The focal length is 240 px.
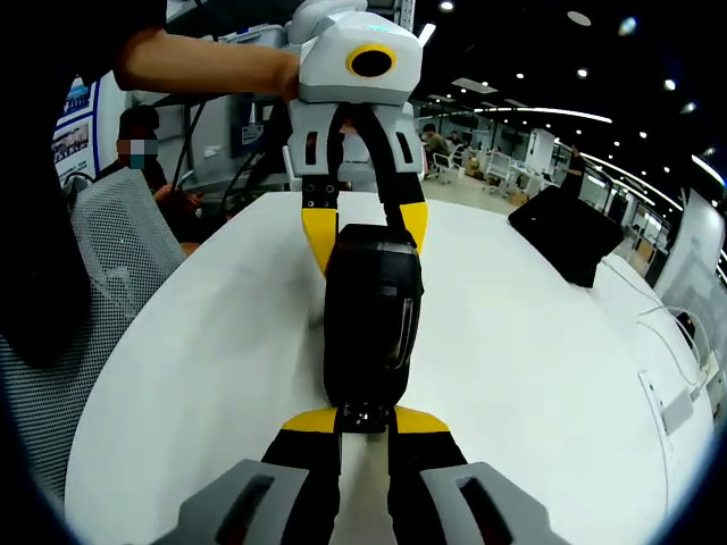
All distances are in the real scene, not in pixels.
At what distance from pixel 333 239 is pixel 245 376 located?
108 mm

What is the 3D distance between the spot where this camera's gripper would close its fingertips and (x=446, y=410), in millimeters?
50

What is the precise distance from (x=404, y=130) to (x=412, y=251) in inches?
4.03

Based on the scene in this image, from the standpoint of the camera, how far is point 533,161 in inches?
151.41

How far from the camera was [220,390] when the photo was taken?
0.129 meters

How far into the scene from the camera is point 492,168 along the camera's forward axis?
378.0cm

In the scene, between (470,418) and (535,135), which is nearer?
(470,418)

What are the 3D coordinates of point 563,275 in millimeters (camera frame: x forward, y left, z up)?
(283, -310, 22)

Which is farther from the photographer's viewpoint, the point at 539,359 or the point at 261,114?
the point at 261,114

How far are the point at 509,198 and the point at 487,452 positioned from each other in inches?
179.29

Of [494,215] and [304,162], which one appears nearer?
[304,162]

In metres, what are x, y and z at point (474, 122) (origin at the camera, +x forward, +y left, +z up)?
(4.296, -2.577, 4.000)

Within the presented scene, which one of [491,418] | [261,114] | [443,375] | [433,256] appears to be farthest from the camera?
[261,114]

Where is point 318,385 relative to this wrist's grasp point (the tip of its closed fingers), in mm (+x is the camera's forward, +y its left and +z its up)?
(18, 35, 0)

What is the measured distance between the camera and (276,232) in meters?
0.312

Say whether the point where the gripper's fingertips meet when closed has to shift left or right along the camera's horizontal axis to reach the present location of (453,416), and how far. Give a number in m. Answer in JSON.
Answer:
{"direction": "right", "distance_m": 0.051}

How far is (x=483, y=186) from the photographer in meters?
3.982

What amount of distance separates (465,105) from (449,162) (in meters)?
2.560

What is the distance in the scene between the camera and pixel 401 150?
0.147 metres

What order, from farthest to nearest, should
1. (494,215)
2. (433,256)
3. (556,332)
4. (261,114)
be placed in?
1. (261,114)
2. (494,215)
3. (433,256)
4. (556,332)

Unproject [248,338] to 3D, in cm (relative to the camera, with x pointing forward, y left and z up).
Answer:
(16.7, 9.1, -3.8)

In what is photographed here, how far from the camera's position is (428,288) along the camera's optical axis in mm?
232

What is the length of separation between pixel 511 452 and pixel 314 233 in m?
0.187

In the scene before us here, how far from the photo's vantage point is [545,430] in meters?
0.113

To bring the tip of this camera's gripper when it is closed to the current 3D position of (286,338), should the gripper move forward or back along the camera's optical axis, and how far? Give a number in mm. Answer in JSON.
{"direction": "forward", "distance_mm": 45}

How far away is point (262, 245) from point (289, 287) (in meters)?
0.099

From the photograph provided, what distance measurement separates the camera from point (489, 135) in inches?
169.87
